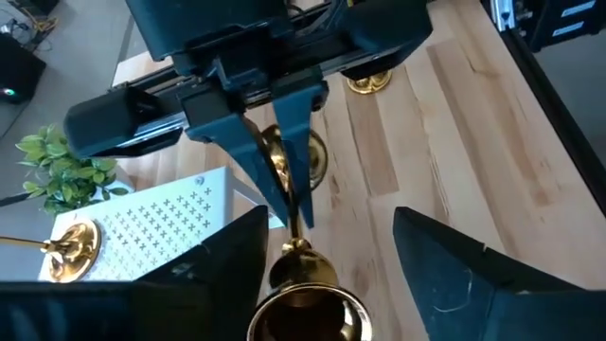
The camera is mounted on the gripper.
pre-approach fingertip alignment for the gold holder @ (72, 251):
left: 24.6 cm / down: 12.3 cm
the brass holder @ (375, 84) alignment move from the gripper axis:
right: 9.4 cm / up: 2.4 cm
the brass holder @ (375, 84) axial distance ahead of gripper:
38.3 cm
